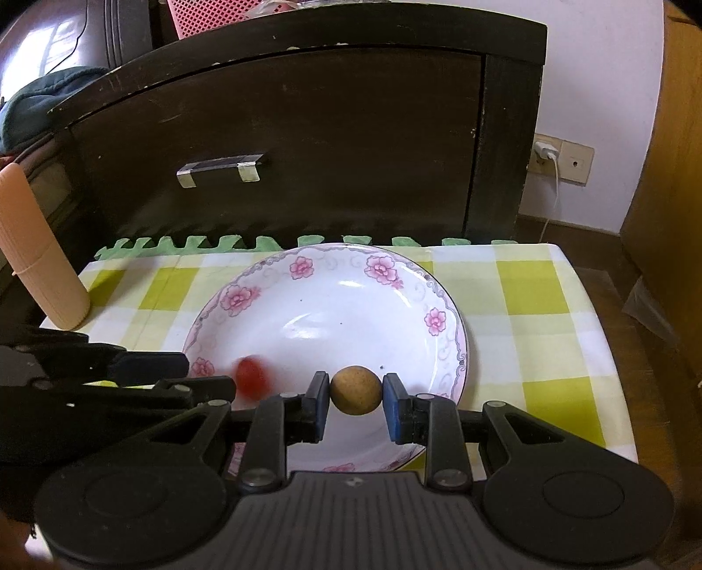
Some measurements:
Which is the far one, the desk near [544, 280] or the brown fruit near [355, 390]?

The desk, I'd say.

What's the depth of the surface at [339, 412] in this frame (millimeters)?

It's about 195 mm away.

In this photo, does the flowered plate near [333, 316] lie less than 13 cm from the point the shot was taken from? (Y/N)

N.

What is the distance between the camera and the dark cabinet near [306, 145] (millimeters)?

255 mm or so.

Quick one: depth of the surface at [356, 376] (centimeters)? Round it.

The camera is 14 cm from the surface at [356, 376].

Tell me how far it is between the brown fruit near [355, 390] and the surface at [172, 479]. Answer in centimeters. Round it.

The distance is about 9 cm.

